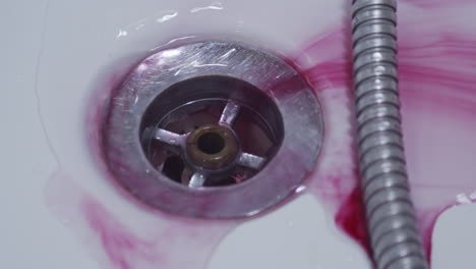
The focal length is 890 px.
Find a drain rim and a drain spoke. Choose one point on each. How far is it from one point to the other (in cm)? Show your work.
Drain rim: pixel (227, 196), depth ~ 26.8 cm
Drain spoke: pixel (170, 138), depth ~ 30.4 cm
Offset across the image ~ 2.6 cm
Depth offset = 30.4 - 26.8 = 3.6 cm
Straight-line distance = sqrt(offset across the image**2 + depth offset**2) = sqrt(2.6**2 + 3.6**2) = 4.4 cm
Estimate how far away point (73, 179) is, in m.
0.262
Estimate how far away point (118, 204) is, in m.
0.262
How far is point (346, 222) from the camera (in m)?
0.260
